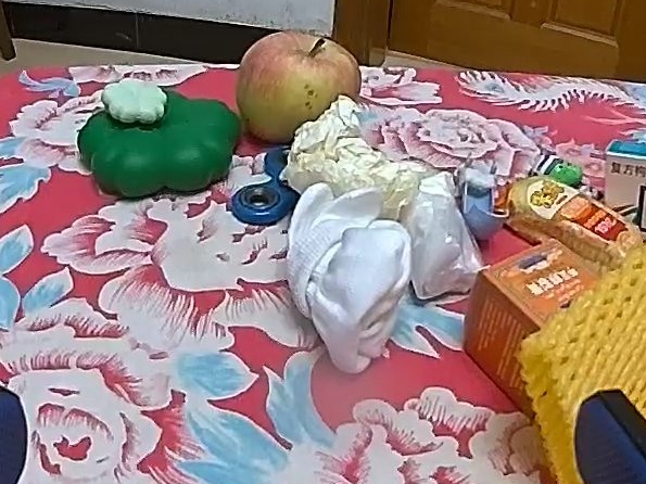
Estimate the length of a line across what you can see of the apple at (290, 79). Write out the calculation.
True span ≈ 7.4 cm
Endpoints: (238, 114), (341, 46)
Span in pixels = √((341 - 238)² + (114 - 46)²) = 123 px
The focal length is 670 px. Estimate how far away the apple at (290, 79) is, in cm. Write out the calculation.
Distance from the camera = focal length × true span / span in pixels = 670 × 7.4 / 123 = 40.3 cm
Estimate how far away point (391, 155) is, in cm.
40.7
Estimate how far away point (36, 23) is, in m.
1.946
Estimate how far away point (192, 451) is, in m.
0.230
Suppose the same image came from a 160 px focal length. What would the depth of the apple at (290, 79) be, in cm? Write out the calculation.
Distance from the camera = focal length × true span / span in pixels = 160 × 7.4 / 123 = 9.6 cm
